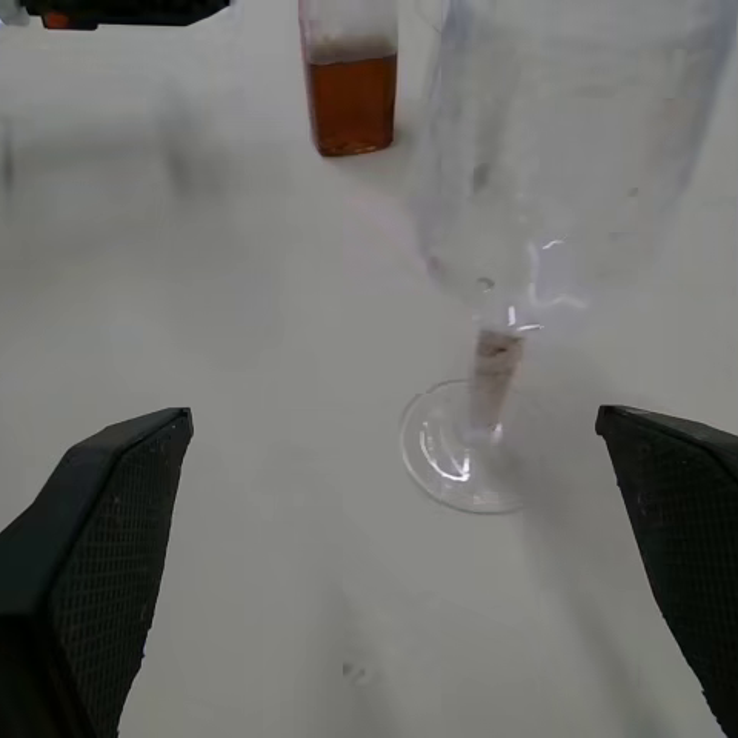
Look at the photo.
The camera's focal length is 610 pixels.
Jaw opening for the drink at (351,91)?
About 5.2 cm.
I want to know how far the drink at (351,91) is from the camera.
About 36.3 cm.
